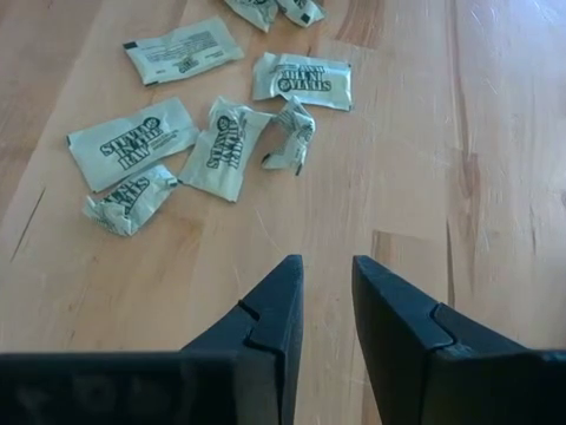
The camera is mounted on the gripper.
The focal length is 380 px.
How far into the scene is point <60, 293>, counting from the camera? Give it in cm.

~17.2 centimeters

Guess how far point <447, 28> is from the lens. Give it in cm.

~27.2 centimeters

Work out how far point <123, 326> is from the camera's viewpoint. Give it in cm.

~17.1 centimeters

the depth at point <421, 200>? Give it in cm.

~21.7 centimeters

